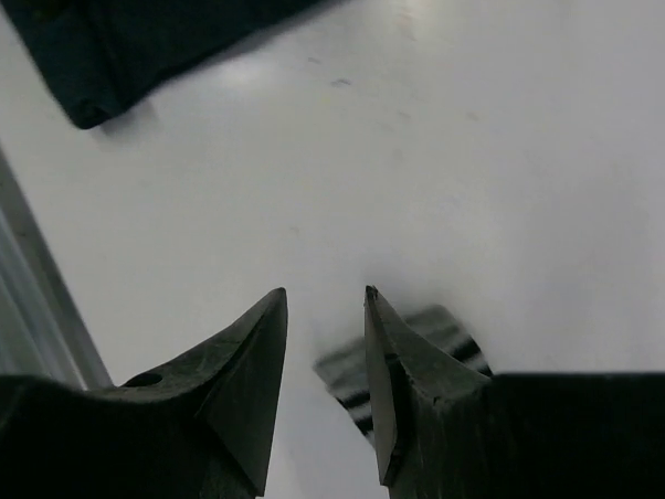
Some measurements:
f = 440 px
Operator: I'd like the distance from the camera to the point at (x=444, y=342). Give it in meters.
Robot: 0.219
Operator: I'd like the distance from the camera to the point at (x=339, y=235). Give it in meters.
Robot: 0.222
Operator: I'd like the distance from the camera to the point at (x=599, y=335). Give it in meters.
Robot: 0.222
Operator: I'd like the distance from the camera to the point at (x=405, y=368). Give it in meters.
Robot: 0.081
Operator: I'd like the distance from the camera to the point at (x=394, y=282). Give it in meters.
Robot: 0.226
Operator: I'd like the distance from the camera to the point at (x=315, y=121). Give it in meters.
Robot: 0.209
